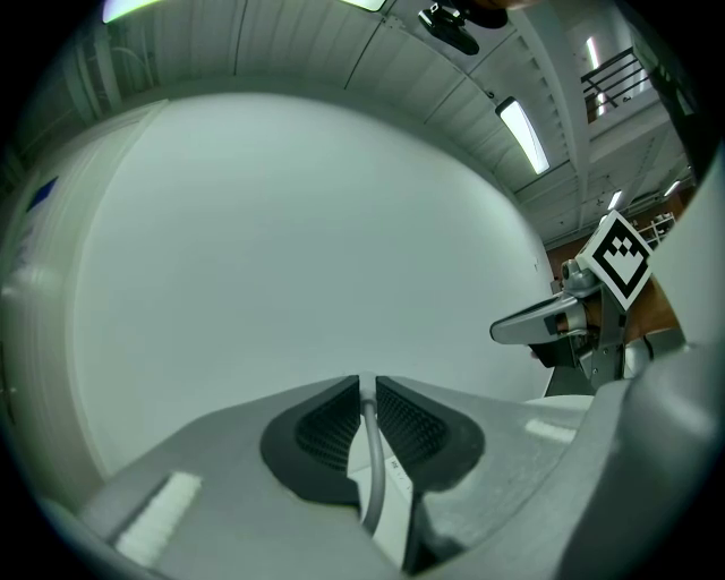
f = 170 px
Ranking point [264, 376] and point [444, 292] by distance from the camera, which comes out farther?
Point [444, 292]

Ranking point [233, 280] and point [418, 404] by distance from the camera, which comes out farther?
Point [233, 280]

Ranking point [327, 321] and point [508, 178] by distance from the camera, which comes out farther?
Point [508, 178]

